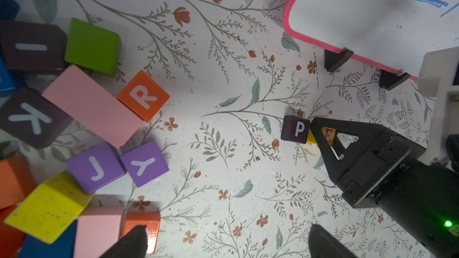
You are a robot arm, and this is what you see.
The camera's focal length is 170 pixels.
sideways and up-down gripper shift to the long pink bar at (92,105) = Left by 0.107 metres and up by 0.050 metres.
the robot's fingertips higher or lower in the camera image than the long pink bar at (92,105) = Lower.
